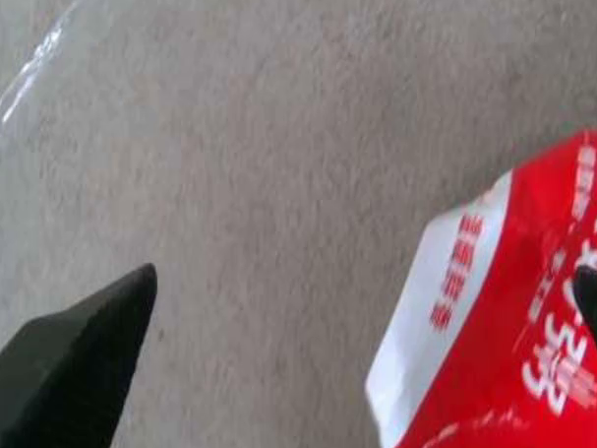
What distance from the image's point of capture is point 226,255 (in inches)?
11.03

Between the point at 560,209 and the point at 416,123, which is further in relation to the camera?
the point at 416,123

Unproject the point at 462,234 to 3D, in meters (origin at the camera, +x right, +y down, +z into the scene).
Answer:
(0.054, 0.003, 0.156)

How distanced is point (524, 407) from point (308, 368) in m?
0.116

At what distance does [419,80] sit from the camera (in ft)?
0.759

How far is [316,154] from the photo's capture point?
0.257 m

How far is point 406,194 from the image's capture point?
233mm

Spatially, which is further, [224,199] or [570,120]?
[224,199]

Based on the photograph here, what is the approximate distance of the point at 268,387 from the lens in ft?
0.863

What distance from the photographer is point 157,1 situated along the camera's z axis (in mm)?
315

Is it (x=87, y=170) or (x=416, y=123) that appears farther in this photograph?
(x=87, y=170)

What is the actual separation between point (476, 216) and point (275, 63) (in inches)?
5.87

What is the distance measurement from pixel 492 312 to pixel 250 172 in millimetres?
157

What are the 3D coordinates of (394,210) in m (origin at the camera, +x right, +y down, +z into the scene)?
(0.047, -0.005, 0.236)

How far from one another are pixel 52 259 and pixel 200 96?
0.501 feet

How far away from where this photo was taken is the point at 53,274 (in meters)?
0.353

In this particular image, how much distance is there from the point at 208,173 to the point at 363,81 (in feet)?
0.331

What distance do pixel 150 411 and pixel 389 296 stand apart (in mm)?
165

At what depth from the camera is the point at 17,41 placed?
393mm

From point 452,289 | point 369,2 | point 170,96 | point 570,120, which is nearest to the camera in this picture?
point 452,289

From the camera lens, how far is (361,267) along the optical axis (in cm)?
24.2

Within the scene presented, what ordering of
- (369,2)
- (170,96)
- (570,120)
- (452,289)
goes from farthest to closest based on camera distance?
1. (170,96)
2. (369,2)
3. (570,120)
4. (452,289)

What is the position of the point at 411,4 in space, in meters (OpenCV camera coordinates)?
(0.055, -0.079, 0.235)
